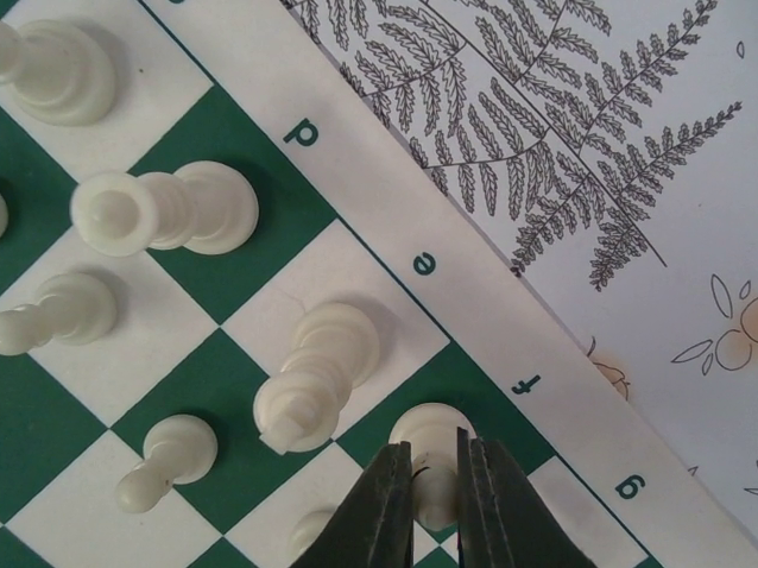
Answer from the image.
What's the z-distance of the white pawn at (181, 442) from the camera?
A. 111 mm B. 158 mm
A
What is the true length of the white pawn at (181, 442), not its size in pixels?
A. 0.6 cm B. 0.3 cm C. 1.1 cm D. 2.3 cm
D
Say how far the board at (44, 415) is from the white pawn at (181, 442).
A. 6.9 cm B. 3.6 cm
B
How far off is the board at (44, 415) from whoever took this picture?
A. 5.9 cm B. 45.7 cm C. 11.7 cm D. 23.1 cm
C
